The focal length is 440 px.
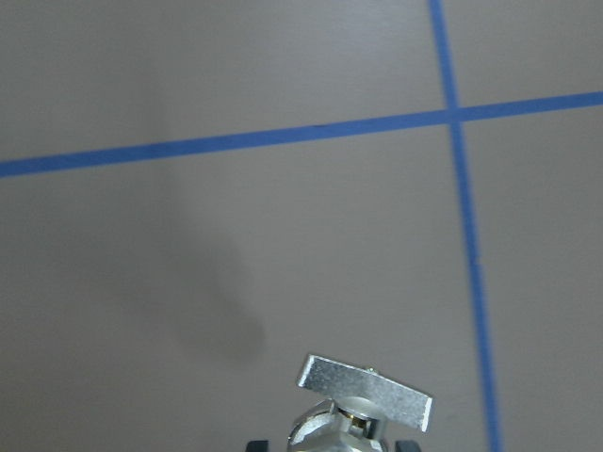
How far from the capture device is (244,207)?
0.933ft

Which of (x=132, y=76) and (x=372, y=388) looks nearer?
(x=372, y=388)

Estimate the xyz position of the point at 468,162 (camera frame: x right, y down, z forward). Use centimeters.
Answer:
(11.7, -4.6, 30.5)

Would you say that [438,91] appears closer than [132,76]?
No

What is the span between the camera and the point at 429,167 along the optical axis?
11.86 inches

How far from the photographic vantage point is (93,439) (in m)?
0.268

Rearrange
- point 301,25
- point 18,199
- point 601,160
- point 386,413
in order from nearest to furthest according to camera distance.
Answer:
1. point 386,413
2. point 18,199
3. point 301,25
4. point 601,160

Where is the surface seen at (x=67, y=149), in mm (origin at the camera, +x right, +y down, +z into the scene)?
(-146, -49, 273)

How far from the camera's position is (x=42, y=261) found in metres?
0.268

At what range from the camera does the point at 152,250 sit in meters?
0.276

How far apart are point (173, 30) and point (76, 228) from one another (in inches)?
5.55

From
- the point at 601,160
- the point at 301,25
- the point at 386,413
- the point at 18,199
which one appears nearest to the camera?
the point at 386,413

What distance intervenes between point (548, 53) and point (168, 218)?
0.961 feet

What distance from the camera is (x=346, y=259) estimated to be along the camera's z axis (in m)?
0.291

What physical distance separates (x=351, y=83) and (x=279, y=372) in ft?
0.650

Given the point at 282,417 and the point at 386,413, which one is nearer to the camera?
the point at 386,413

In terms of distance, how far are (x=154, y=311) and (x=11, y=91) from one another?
0.532ft

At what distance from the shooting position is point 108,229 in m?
0.274

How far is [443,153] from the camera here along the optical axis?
30.3cm

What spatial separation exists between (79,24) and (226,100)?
103mm

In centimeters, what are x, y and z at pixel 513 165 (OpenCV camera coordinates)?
(15.0, -4.4, 30.9)

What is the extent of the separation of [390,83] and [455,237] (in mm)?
115

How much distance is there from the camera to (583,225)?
314mm
